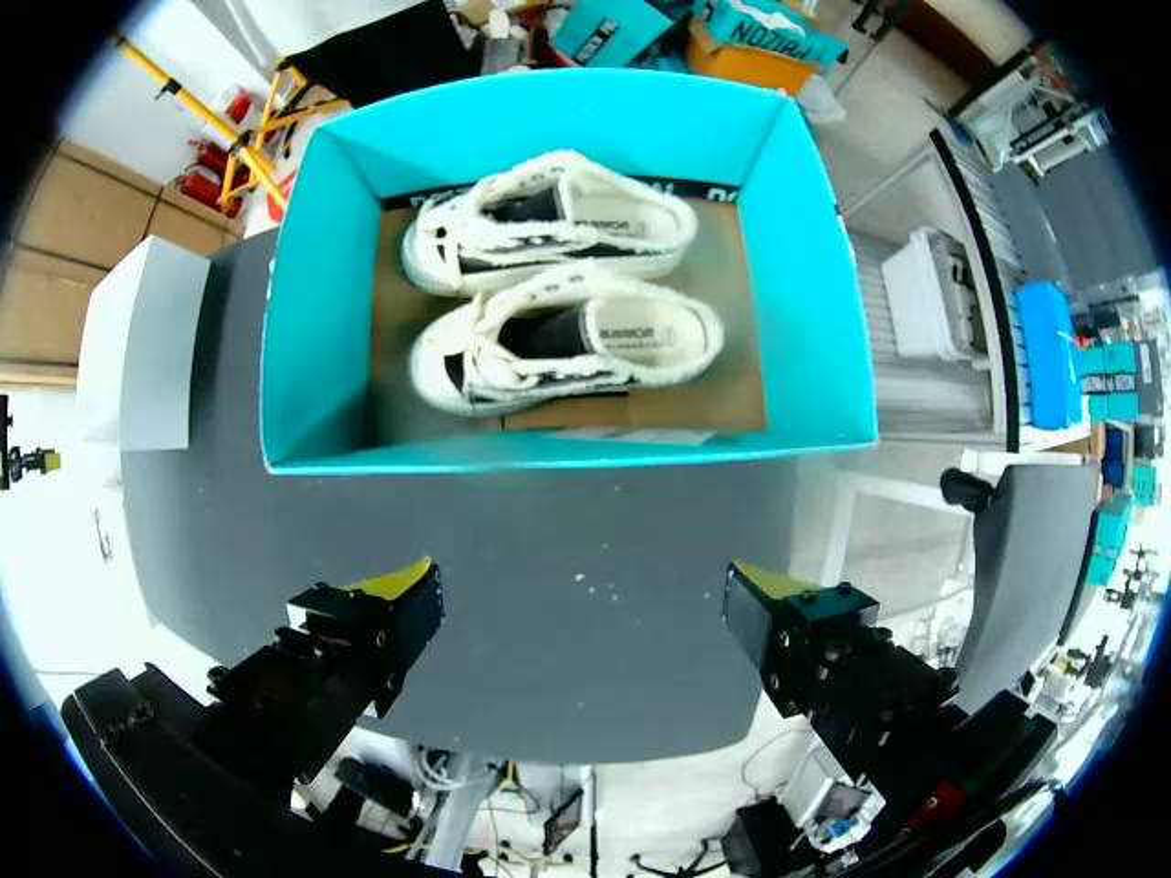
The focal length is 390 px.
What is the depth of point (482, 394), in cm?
28.5
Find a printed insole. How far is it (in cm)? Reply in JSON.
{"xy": [648, 333], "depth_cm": 31.5}
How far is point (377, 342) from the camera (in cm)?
33.6
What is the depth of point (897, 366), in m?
0.351
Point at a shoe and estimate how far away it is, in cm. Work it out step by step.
Pixel: (582, 328)
Opposite edges: (552, 267), (574, 393)
Span in pixels = sqrt((574 - 552)^2 + (393 - 267)^2) = 128 px
Physical span: about 8.9 cm
Depth = focal length * physical span / span in pixels = 390 * 8.9 / 128 = 27.1 cm
